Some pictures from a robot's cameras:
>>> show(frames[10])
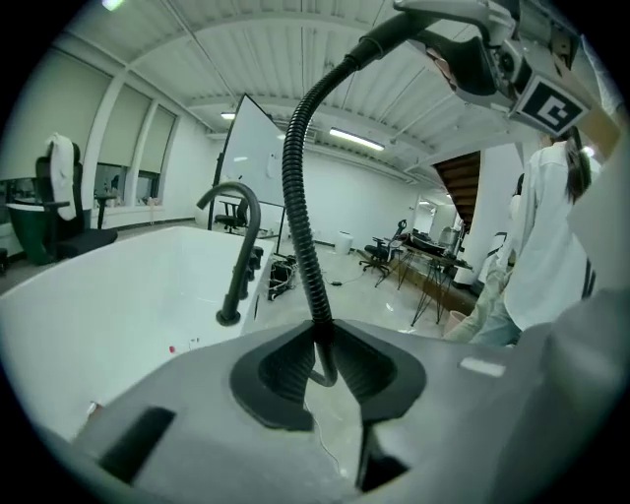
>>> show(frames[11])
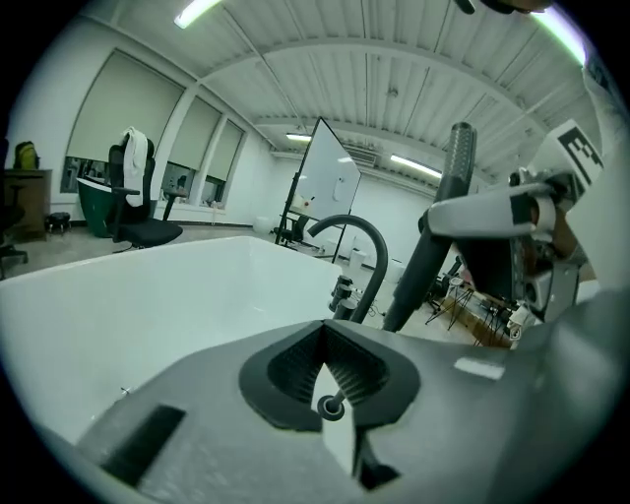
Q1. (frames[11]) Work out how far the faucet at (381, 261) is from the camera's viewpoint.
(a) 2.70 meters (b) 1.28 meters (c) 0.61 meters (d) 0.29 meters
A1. (d) 0.29 meters

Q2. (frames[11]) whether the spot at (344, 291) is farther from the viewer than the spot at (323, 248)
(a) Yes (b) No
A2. (b) No

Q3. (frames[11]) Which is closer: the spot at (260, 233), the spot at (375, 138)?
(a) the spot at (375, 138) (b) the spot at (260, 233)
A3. (a) the spot at (375, 138)

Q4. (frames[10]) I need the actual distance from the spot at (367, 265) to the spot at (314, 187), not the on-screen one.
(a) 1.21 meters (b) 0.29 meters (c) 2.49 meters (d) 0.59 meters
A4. (c) 2.49 meters

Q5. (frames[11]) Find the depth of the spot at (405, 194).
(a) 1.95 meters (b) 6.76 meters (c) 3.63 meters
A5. (c) 3.63 meters

